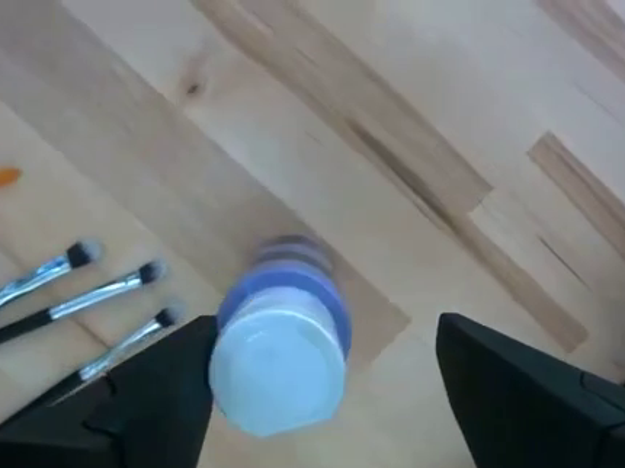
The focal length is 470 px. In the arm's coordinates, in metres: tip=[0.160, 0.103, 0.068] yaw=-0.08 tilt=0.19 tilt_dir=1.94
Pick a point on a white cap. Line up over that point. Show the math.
White cap: at (278, 356)
Where the gripper would land: (339, 337)
Gap right in the picture ≈ -0.012 m
Gap up in the picture ≈ 0.002 m
Picture right, in the arm's axes = (cos(yaw), sin(yaw)) = (cos(-0.08), sin(-0.08)) = (0.997, -0.080)
Picture up, in the arm's axes = (-sin(yaw), cos(yaw)) = (0.080, 0.997)
Move = gap right × picture right + gap up × picture up = -0.012 × (0.997, -0.080) + 0.002 × (0.080, 0.997) = (-0.012, 0.003) m
New position = tip + move = (0.160, 0.103) + (-0.012, 0.003) = (0.148, 0.106) m
Length of the move = √((-0.012)² + 0.003²) = 0.012 m
Lined up to begin with (within 0.02 m)? 0.012 < 0.02, so yes
